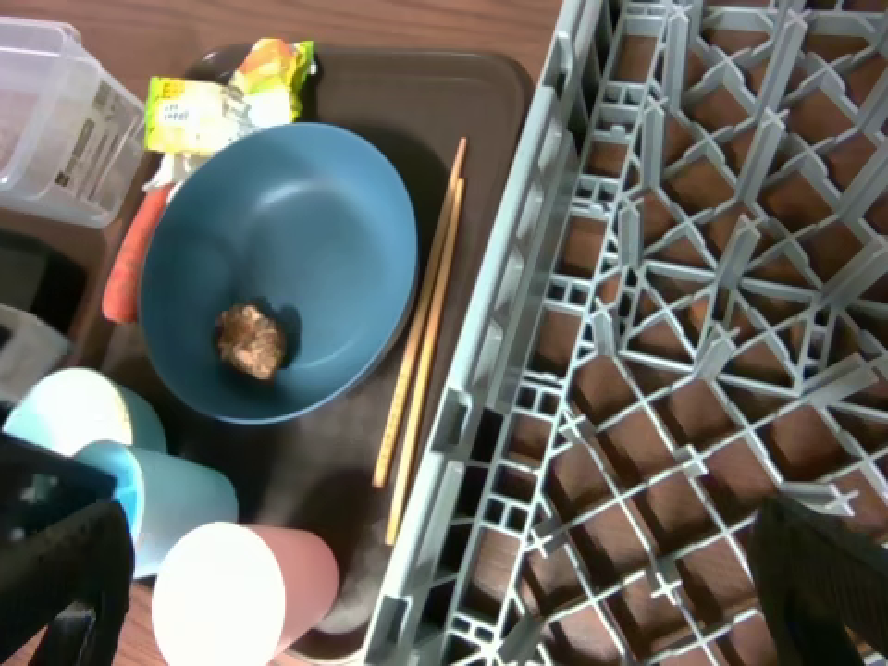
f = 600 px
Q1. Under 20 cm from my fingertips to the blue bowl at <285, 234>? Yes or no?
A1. No.

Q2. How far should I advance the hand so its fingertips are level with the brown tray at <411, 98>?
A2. 39.9 cm.

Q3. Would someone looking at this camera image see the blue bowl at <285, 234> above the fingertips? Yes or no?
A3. Yes.

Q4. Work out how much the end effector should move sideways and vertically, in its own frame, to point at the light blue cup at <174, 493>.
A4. Left: 15.7 cm, down: 15.6 cm.

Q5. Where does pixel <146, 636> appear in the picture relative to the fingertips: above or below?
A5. Below.

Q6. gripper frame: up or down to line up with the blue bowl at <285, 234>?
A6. Down.

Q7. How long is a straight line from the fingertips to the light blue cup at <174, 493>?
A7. 29.8 cm.

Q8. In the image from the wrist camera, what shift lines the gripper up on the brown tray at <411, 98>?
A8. Left: 2.8 cm, up: 4.3 cm.

